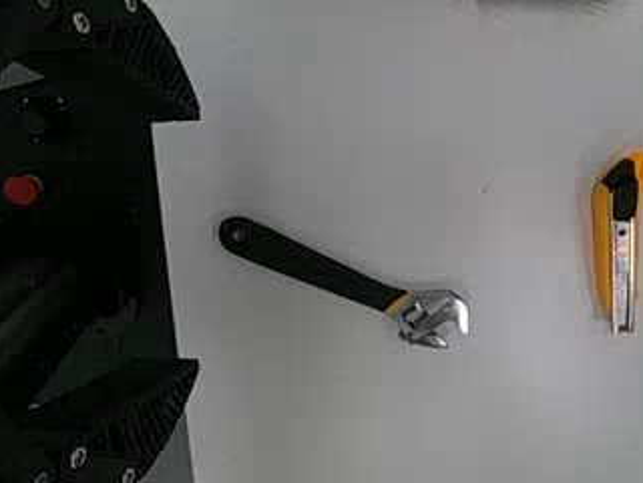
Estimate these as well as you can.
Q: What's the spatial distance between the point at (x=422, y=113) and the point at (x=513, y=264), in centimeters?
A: Roughly 13.5cm in a straight line.
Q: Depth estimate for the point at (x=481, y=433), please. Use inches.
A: The camera is 14.9in from the point at (x=481, y=433).
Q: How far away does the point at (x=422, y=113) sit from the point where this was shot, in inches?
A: It's 10.5in away.
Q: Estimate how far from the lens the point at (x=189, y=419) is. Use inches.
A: The camera is 13.2in from the point at (x=189, y=419).
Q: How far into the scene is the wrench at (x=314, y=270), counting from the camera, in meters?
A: Looks like 0.292m.
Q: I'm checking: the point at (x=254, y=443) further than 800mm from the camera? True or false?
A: false
